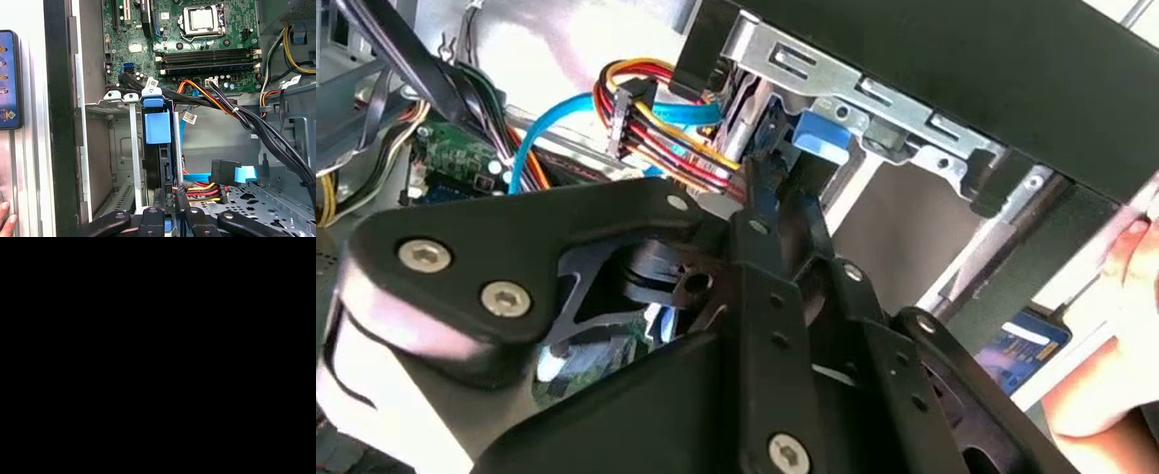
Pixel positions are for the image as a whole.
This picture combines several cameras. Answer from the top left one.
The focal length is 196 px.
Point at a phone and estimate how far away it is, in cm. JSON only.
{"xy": [9, 79], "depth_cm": 32.0}
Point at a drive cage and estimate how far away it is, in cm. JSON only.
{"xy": [116, 147], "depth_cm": 32.1}
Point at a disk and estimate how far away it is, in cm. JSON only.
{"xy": [158, 147], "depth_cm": 17.0}
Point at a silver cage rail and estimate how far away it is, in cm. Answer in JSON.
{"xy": [133, 147], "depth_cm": 16.9}
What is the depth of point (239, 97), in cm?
31.4
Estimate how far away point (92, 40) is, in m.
0.265
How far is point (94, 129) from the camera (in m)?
0.251
